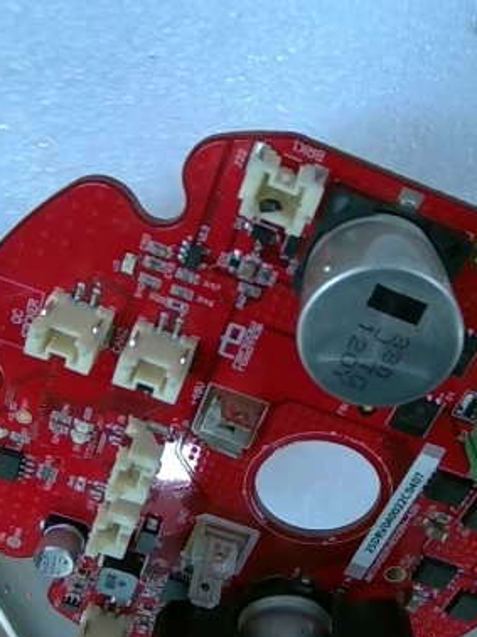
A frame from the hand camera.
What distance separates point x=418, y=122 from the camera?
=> approximately 11 centimetres
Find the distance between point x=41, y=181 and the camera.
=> approximately 12 centimetres
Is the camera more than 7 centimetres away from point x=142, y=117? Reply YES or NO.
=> YES
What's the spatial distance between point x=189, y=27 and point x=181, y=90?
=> approximately 1 centimetre
